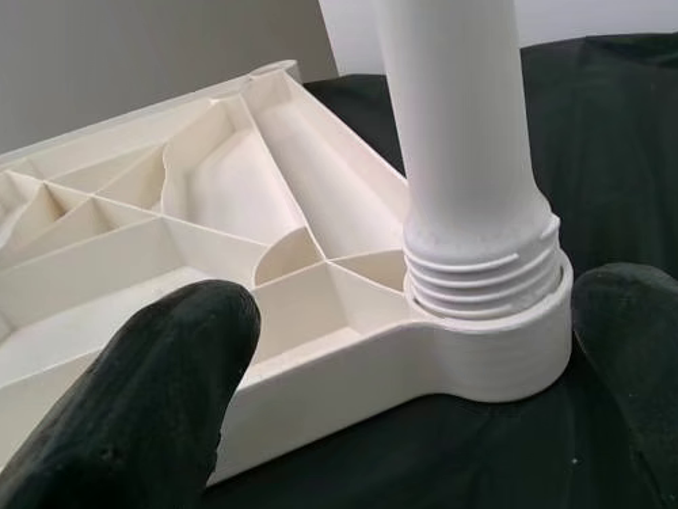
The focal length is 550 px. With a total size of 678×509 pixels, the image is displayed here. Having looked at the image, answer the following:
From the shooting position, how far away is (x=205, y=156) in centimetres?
39.9

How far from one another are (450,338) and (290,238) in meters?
0.08

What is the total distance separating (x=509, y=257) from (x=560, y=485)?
6.3 cm

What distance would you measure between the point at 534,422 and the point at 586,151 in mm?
174

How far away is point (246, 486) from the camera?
0.571 feet

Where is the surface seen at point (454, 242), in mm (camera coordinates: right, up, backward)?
(33, 4, -154)

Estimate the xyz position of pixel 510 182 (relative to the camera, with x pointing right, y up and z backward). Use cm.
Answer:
(4.7, 2.0, -14.8)

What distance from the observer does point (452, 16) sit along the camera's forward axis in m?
0.12

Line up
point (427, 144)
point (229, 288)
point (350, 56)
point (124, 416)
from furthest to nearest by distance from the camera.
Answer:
1. point (350, 56)
2. point (427, 144)
3. point (229, 288)
4. point (124, 416)

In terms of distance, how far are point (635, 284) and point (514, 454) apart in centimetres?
9.3

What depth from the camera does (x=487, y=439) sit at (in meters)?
0.16

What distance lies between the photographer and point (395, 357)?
0.553 ft

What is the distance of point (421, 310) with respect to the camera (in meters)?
0.17

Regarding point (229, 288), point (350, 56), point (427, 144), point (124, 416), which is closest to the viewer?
point (124, 416)

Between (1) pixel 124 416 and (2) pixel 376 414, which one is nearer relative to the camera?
(1) pixel 124 416

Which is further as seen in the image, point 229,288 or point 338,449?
point 338,449

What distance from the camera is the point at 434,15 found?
125mm

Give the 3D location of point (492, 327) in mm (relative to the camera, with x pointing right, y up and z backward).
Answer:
(44, -21, -155)

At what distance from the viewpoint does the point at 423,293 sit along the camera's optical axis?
0.547ft

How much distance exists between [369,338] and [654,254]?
0.393ft

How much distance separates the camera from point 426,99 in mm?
138

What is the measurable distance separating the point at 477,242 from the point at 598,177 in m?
0.14
